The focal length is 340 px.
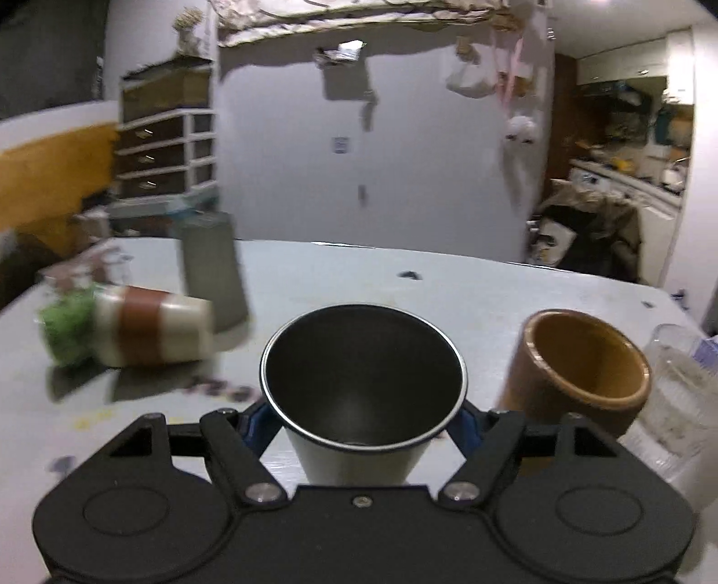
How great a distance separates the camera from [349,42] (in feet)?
2.811

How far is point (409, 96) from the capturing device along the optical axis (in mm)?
937

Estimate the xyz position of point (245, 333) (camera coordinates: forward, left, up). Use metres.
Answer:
(0.337, 0.119, -0.042)

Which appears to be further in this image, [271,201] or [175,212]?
[271,201]

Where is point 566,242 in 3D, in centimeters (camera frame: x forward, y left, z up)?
(97.5, -69.5, 17.5)

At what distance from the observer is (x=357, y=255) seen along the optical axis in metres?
0.521

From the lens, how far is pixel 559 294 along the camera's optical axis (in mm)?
432

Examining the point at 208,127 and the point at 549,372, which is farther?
the point at 208,127

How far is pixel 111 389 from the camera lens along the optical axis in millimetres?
247

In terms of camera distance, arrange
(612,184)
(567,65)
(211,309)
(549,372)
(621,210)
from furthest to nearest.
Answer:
(567,65), (612,184), (621,210), (211,309), (549,372)

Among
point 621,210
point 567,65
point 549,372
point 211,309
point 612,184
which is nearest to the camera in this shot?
point 549,372

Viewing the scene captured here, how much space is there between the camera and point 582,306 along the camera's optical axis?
0.404 m

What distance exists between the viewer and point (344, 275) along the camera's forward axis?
46.0 centimetres

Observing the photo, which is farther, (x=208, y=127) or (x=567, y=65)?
(x=567, y=65)

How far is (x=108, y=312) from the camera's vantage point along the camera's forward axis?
0.234 metres

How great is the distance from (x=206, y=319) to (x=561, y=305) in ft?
1.419

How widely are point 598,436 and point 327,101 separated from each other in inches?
45.01

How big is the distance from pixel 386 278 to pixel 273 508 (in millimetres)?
412

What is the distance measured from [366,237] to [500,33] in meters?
0.855

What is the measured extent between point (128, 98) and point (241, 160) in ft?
1.741

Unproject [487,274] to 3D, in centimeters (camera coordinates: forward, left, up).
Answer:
(47.9, -19.1, 2.8)

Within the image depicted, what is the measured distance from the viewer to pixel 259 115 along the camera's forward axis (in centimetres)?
103.3

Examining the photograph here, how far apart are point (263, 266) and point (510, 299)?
1.138ft
